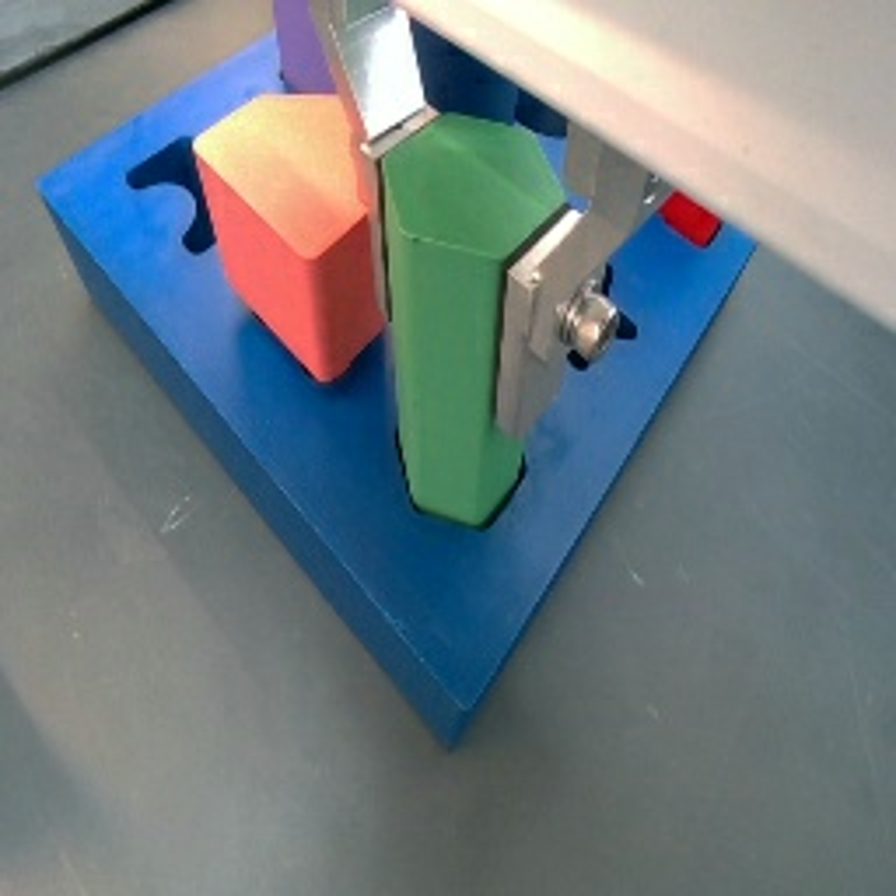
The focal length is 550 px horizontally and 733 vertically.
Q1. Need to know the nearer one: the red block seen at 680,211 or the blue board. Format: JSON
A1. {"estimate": "blue board"}

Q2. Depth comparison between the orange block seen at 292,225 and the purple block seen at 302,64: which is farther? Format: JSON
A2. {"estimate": "purple block"}

